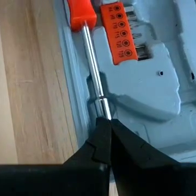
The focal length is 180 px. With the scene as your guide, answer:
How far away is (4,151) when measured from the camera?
0.104 m

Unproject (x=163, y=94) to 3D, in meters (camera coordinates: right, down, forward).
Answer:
(0.038, -0.002, 0.104)

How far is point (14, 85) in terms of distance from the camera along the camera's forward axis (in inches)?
4.40

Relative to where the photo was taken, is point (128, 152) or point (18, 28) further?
point (18, 28)

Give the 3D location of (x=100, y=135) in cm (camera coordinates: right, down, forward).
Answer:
(0.1, 1.7, 8.1)

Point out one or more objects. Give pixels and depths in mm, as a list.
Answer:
- shaft [91,60]: 108 mm

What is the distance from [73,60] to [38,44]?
0.031 metres

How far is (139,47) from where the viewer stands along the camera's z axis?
11.9 cm

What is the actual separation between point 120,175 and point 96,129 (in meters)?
0.024

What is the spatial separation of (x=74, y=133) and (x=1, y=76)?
6.1 centimetres

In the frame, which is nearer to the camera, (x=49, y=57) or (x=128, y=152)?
(x=128, y=152)

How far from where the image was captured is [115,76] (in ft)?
0.350

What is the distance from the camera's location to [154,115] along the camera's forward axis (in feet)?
0.342

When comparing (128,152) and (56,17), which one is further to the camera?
(56,17)

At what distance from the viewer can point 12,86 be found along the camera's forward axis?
0.365ft

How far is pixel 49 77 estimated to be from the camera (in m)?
0.114

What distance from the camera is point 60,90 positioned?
113 mm

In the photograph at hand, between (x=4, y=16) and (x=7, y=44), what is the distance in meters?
0.022
